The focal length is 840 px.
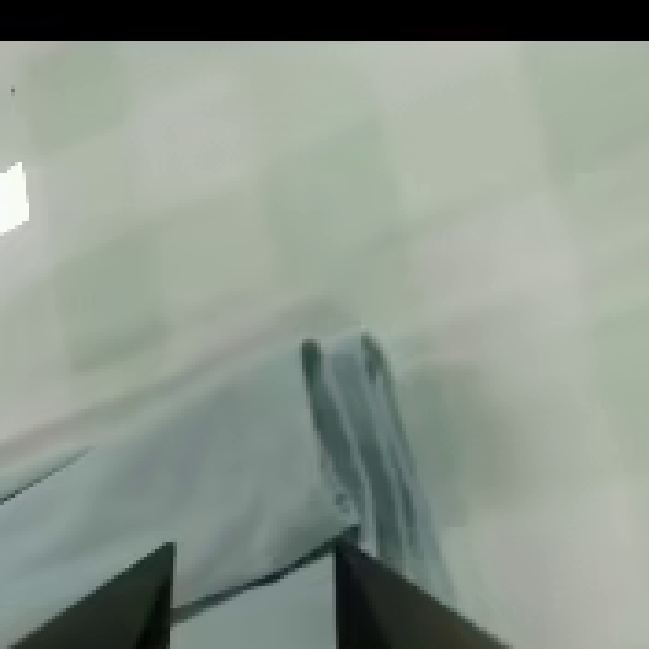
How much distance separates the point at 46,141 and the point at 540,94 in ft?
0.577

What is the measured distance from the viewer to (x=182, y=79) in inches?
11.69

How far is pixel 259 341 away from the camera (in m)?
0.263

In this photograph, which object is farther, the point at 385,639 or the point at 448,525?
the point at 448,525

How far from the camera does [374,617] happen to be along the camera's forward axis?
15.5 centimetres

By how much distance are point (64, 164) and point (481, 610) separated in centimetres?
21.0

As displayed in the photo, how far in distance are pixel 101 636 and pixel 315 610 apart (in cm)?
11.3

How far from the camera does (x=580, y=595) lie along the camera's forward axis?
215 mm

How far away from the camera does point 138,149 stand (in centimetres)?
29.7

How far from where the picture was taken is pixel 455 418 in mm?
237

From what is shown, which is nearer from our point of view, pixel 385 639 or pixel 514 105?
pixel 385 639

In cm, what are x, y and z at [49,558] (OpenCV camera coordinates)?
(-9.2, 7.9, 27.2)

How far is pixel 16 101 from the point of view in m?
0.325

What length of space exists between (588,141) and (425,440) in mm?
92

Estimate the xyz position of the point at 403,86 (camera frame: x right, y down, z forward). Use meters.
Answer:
(0.023, -0.071, 0.265)

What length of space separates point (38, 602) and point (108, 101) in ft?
0.585

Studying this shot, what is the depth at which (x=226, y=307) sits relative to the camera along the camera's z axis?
271 mm

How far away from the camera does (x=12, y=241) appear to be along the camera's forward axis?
30.9 centimetres

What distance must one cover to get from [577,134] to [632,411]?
0.077 metres

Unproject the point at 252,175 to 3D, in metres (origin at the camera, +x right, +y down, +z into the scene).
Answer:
(-0.023, -0.048, 0.278)

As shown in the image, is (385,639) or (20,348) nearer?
(385,639)
